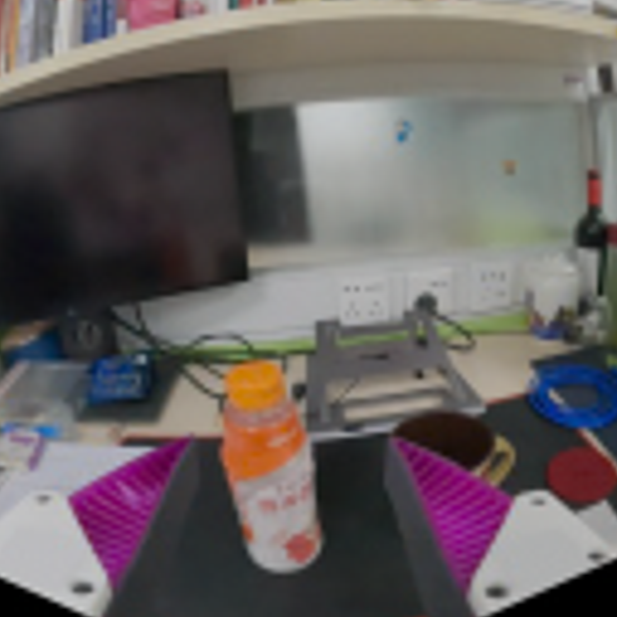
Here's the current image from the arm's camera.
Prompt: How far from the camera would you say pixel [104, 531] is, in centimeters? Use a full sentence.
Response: Measured from the camera, pixel [104, 531] is 8.5 cm away.

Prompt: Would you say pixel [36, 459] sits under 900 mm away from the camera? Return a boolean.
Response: True

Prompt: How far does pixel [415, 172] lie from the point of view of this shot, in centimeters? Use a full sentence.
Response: From where the picture was taken, pixel [415, 172] is about 65.9 cm away.

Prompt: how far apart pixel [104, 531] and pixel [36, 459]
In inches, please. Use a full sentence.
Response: The 3D distance between pixel [104, 531] and pixel [36, 459] comes to 19.5 in.

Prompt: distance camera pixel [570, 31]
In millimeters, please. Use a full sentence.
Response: The range from the camera to pixel [570, 31] is 345 mm.

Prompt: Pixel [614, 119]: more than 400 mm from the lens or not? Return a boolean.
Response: True

